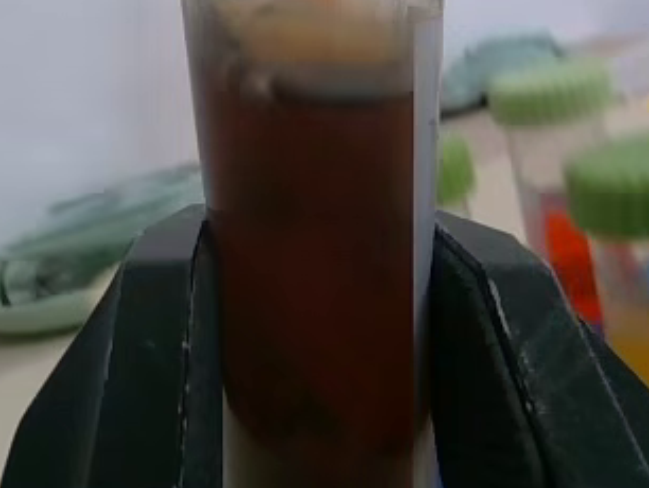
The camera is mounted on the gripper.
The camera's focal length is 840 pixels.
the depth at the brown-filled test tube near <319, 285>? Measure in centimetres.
The camera is 8.0 cm from the brown-filled test tube near <319, 285>.
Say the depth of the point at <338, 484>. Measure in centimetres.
8.9 cm, roughly.
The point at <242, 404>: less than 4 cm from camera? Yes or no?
No.
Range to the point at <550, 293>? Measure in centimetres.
Maybe 7.6 cm.
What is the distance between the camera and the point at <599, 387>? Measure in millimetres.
Around 68 mm.
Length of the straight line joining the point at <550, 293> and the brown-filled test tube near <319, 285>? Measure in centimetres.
2.0 cm or so.
